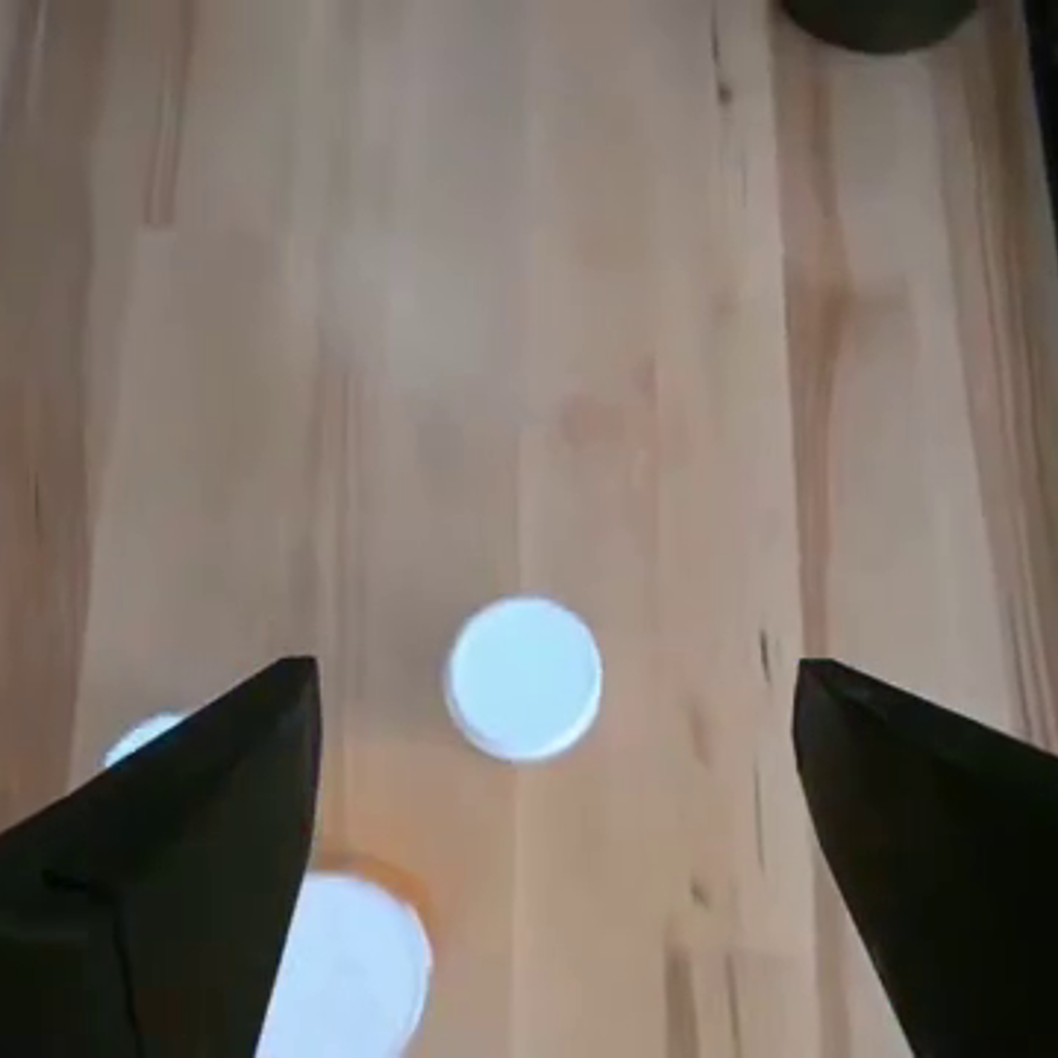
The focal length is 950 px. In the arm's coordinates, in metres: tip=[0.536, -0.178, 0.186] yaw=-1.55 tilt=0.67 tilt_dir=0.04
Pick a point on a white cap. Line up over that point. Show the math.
White cap: at (527, 659)
Where the gripper would land: (535, 763)
Error right in the picture: about -0.002 m
Error up in the picture: about 0.023 m
Picture right, in the arm's axes = (cos(yaw), sin(yaw)) = (cos(-1.55), sin(-1.55)) = (0.021, -1.000)
Picture up, in the arm's axes = (-sin(yaw), cos(yaw)) = (1.000, 0.021)
Move = error right * picture right + error up * picture up = -0.002 * (0.021, -1.000) + 0.023 * (1.000, 0.021) = (0.023, 0.002) m
Goal = tip + move = (0.536, -0.178) + (0.023, 0.002) = (0.559, -0.176) m
Length of the move = sqrt(0.023^2 + 0.002^2) = 0.023 m
Lined up before moving (within 0.02 m)? 0.023 >= 0.02, so no
